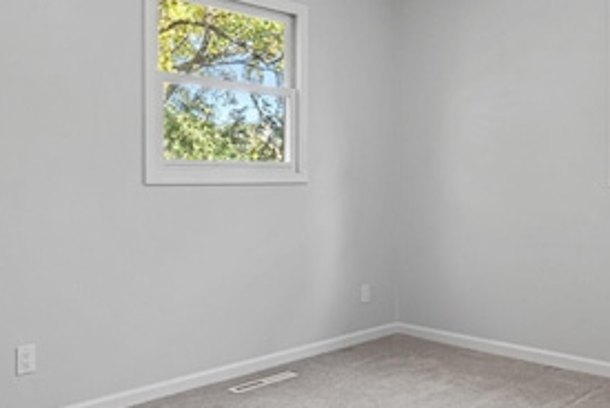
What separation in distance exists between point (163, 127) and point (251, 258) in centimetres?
91

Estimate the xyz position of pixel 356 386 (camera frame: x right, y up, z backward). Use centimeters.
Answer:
(28, -96, -362)

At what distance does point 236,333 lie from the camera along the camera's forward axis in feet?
12.8

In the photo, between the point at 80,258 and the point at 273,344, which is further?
the point at 273,344

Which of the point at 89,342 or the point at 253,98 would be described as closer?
the point at 89,342

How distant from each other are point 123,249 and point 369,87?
2.01m

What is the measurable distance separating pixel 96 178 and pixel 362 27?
2103 mm

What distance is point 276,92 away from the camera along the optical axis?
4.10m

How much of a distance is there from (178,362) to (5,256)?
1.04m

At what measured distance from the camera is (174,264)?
3.63 m

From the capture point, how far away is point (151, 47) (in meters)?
3.50

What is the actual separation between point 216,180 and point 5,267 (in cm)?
112

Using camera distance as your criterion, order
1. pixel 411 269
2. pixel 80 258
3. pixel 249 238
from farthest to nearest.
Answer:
pixel 411 269, pixel 249 238, pixel 80 258

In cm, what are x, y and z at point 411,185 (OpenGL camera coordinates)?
(76, 13, -469)

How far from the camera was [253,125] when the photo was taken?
403 cm

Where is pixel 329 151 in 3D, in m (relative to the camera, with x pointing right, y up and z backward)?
(0.17, 0.34, -4.36)

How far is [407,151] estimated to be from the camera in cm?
471

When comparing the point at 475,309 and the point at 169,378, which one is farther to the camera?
the point at 475,309

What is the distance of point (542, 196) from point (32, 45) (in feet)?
9.16

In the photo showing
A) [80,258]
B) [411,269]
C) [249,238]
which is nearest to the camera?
[80,258]

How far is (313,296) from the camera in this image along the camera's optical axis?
170 inches

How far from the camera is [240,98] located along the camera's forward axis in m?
3.97

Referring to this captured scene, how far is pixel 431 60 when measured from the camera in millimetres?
4525
